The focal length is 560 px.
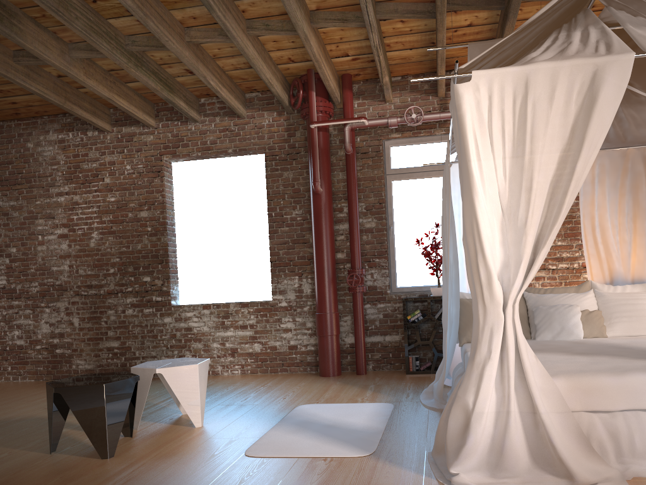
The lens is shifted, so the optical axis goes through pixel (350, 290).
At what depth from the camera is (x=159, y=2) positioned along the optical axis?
15.2ft

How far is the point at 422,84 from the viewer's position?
6335 millimetres

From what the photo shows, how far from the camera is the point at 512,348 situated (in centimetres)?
283

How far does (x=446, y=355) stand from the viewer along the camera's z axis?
437 cm

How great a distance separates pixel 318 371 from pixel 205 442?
111 inches

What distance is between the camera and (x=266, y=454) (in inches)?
137

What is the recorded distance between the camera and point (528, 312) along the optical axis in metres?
4.76

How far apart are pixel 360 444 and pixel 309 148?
378cm

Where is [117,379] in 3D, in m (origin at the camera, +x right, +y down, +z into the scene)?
(-1.57, 0.60, 3.75)

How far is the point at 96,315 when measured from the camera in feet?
23.1

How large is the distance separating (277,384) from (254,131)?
302cm

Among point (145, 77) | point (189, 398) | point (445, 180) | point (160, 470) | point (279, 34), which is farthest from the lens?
point (145, 77)

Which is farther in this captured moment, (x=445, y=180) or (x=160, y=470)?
(x=445, y=180)

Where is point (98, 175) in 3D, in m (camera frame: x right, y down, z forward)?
(-3.18, -1.44, 6.99)

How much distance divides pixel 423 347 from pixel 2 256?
18.1 feet

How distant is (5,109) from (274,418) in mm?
5393

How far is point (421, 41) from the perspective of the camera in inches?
219

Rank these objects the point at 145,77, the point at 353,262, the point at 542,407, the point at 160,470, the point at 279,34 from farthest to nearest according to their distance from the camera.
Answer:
the point at 353,262, the point at 145,77, the point at 279,34, the point at 160,470, the point at 542,407

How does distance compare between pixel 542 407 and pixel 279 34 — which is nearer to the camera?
pixel 542 407

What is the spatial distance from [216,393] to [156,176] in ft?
9.64

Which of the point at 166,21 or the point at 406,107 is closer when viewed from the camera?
the point at 166,21

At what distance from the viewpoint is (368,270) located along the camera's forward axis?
21.3 feet

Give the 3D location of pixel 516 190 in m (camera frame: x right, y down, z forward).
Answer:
(0.85, -0.51, 2.85)
